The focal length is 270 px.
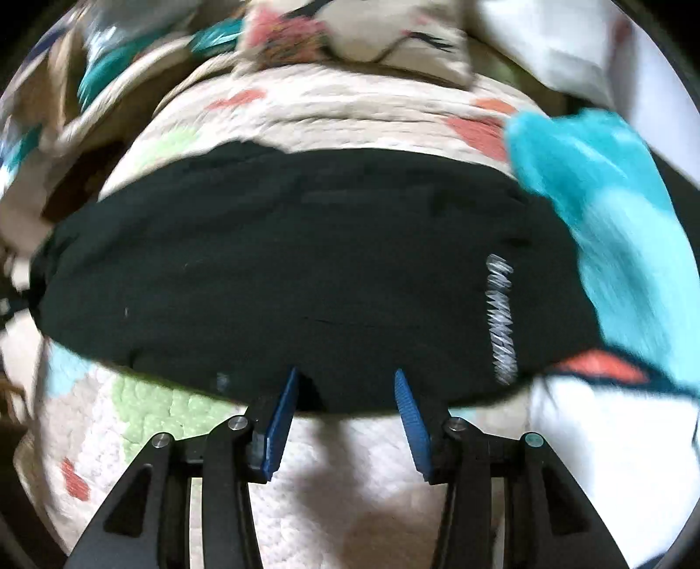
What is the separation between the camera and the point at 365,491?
0.125m

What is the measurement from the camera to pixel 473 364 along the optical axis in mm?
131

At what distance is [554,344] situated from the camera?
4.90 inches

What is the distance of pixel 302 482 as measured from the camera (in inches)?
5.01

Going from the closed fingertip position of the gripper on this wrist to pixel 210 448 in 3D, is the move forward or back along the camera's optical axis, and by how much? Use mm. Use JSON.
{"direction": "back", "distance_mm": 69}

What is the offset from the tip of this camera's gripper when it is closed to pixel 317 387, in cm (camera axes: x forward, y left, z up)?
(0.3, 1.6, -0.7)

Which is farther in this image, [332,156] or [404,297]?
[332,156]

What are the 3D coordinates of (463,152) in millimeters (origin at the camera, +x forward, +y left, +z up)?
(237, -126, 160)

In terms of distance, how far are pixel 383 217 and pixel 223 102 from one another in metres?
0.350

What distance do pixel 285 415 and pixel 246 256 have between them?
0.330 feet

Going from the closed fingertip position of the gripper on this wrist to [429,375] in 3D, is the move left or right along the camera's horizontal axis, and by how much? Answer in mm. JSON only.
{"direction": "right", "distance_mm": 42}

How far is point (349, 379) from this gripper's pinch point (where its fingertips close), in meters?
0.004

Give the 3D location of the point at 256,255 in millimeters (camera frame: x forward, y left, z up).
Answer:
(153, 54, 27)

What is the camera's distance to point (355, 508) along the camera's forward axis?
0.394ft

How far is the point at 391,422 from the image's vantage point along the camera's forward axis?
0.459ft

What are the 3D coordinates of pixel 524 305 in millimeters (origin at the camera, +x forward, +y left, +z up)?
(137, -107, -2)

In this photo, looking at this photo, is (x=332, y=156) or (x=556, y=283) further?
(x=332, y=156)

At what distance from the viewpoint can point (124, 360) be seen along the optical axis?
134 mm

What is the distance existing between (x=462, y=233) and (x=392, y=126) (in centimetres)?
18.8

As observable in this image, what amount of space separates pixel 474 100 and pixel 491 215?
29.0cm

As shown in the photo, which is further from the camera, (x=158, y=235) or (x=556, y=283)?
(x=158, y=235)

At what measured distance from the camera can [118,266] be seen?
16.1cm

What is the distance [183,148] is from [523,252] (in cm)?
36.8

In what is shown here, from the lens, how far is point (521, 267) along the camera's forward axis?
14.2 cm

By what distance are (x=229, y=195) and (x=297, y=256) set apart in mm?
77
